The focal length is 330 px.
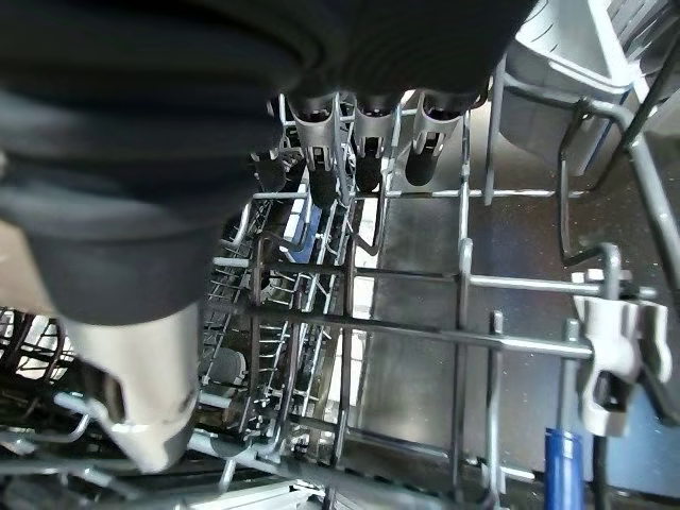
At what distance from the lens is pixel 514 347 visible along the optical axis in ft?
0.311

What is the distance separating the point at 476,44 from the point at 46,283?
0.064 metres

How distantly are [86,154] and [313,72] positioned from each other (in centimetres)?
3.1

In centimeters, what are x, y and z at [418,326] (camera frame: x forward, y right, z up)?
(10.7, 3.0, -1.8)

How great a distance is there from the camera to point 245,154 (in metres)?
0.047

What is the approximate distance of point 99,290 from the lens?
40mm

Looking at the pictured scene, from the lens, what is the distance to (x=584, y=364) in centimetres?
8.9

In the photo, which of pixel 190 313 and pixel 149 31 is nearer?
pixel 149 31

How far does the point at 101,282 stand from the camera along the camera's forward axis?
0.039 metres

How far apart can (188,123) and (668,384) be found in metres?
0.114

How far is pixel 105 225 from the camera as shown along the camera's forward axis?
0.109ft

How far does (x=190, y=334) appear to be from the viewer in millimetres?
50

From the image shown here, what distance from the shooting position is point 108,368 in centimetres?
4.7

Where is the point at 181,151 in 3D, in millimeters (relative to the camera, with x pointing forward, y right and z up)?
(38, -16, 14)

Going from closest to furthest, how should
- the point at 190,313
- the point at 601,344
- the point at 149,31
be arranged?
the point at 149,31 → the point at 190,313 → the point at 601,344

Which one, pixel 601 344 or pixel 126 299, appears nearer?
pixel 126 299
